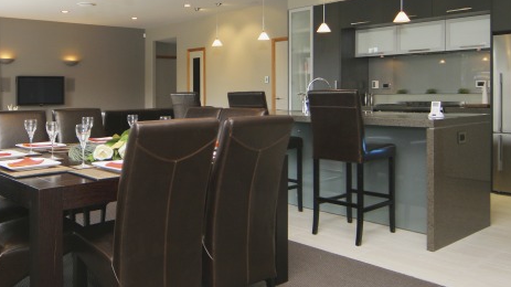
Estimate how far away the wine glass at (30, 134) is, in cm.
281.2
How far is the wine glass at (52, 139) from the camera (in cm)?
269.8
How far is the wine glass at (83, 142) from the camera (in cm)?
243.0
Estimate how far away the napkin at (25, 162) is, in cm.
235.7
